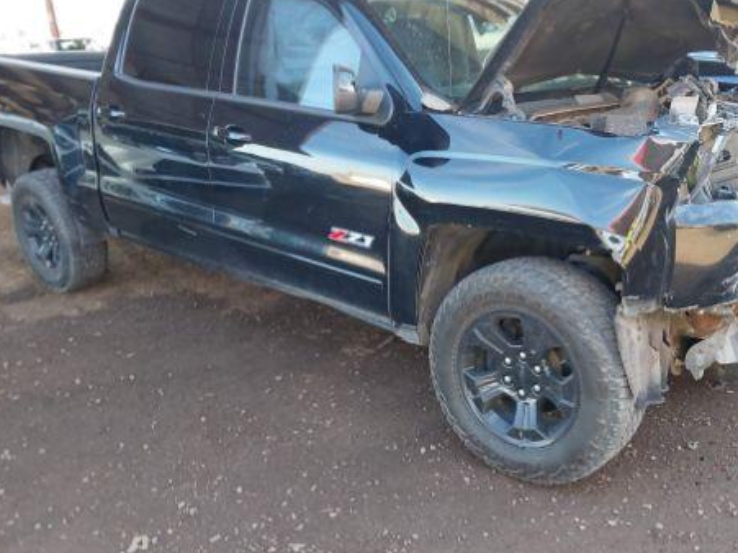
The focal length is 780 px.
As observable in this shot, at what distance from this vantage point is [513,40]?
112 inches

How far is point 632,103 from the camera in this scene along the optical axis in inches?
134

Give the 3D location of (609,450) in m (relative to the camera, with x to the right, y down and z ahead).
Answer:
(0.85, 0.61, 2.72)

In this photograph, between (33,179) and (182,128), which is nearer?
(182,128)

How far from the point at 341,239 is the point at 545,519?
4.49 feet

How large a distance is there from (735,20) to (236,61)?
7.16 ft

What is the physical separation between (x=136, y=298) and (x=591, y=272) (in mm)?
3219

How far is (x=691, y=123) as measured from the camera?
2734 millimetres

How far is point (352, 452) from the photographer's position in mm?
3265

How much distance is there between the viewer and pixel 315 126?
327 cm

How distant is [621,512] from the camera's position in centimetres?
276

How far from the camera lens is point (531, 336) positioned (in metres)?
2.80

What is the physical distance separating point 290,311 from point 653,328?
2.51m

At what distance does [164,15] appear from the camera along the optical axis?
13.4ft

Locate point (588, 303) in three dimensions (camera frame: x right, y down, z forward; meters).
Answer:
(0.76, 0.09, 2.65)

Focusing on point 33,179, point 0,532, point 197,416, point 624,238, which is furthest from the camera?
point 33,179

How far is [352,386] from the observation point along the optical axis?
3.80 metres

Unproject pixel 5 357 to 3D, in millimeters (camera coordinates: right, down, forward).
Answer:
(-1956, 435, 4386)

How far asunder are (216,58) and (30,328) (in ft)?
6.95

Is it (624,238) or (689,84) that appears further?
(689,84)

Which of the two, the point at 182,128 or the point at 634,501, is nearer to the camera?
the point at 634,501

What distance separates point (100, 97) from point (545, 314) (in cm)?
290

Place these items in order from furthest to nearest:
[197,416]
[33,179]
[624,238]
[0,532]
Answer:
[33,179] > [197,416] > [0,532] > [624,238]
